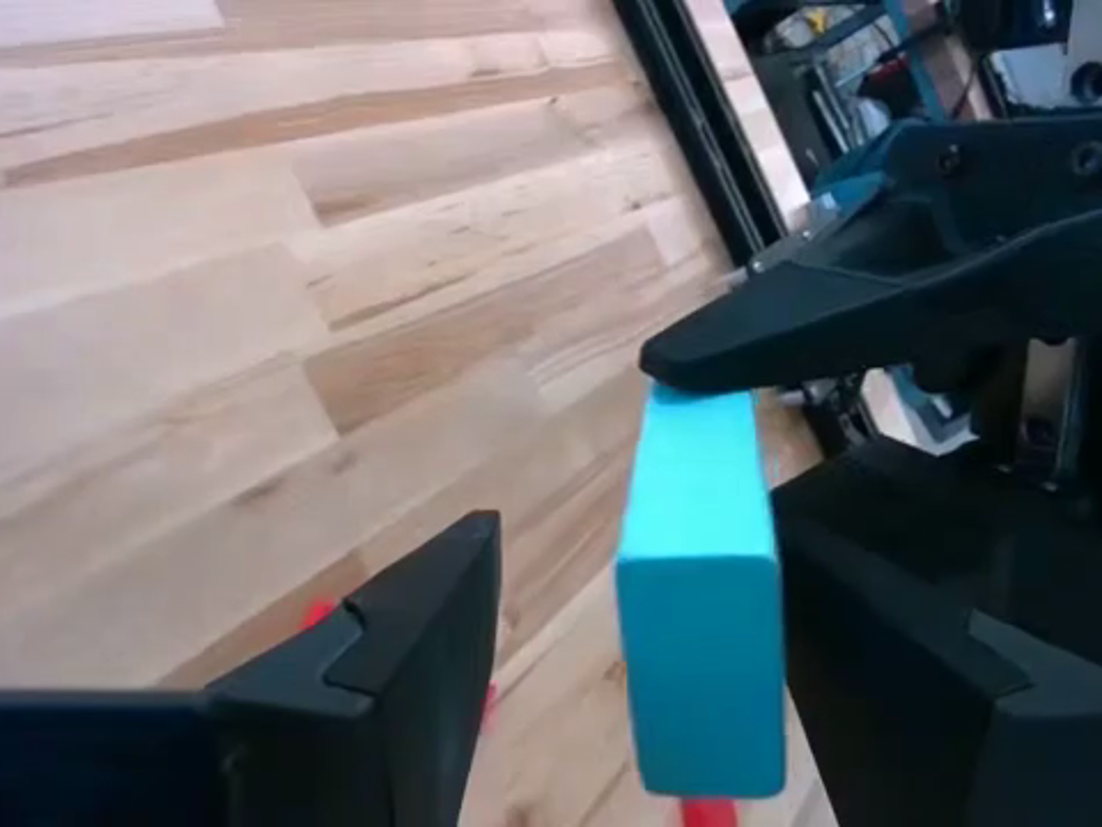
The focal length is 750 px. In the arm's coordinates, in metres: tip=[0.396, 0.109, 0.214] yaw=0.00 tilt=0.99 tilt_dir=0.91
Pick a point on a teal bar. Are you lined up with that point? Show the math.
Teal bar: pixel (703, 591)
Where the gripper would land if lowered straight down: (180, 645)
Offset right in the image ≈ -0.016 m, after correcting for the viewing angle (in raw pixels, the point is right of the landing spot)
Offset up in the image ≈ -0.010 m, after correcting for the viewing angle (in raw pixels, the point is above the landing spot)
Image right, in the arm's axes = (cos(yaw), sin(yaw)) = (cos(0.00), sin(0.00)) = (1.000, 0.000)
Image up, in the arm's axes = (-sin(yaw), cos(yaw)) = (0.000, 1.000)
Move = offset right · image right + offset up · image up = -0.016 · (1.000, 0.000) + (-0.010) · (0.000, 1.000) = (-0.016, -0.010) m
Target = tip + move = (0.396, 0.109) + (-0.016, -0.010) = (0.380, 0.099) m
Length of the move = √((-0.016)² + (-0.010)²) = 0.019 m
Lined up (within 0.02 m)? 0.019 < 0.02, so yes
